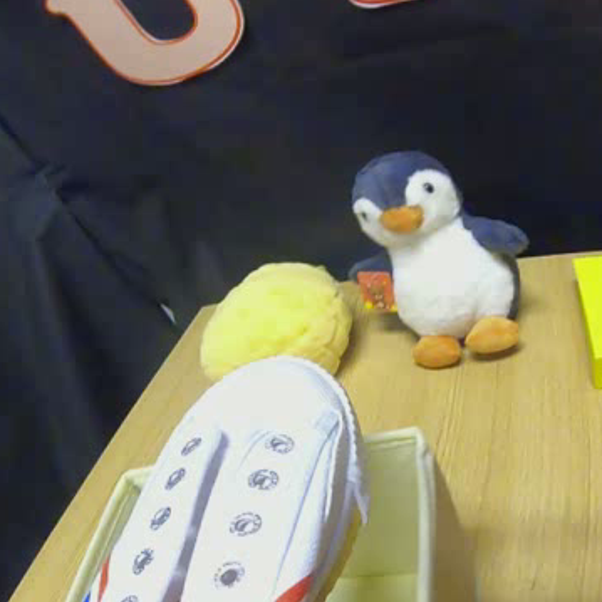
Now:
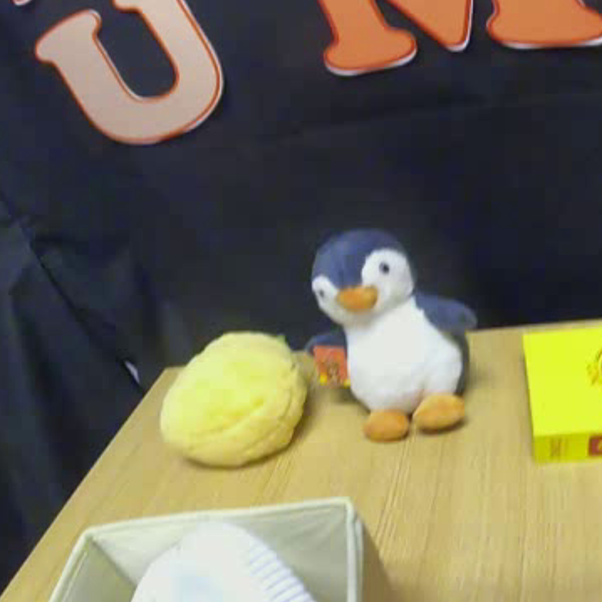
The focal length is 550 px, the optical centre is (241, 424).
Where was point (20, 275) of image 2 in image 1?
[48, 223]
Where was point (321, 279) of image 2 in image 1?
[362, 201]
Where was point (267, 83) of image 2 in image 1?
[289, 18]
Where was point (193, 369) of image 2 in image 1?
[232, 300]
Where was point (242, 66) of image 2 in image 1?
[262, 3]
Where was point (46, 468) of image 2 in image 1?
[83, 415]
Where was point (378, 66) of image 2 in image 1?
out of view
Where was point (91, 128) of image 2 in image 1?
[110, 73]
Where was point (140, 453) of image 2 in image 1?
[180, 392]
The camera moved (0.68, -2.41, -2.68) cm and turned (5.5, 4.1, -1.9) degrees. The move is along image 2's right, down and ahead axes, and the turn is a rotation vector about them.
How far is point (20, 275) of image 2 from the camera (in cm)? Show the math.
Match in image 1: (48, 223)
Lens distortion: too large to triangulate
Estimated depth ≈ 96.5 cm
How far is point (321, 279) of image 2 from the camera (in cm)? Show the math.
Match in image 1: (362, 201)
Lens distortion: too large to triangulate
Estimated depth ≈ 52.0 cm
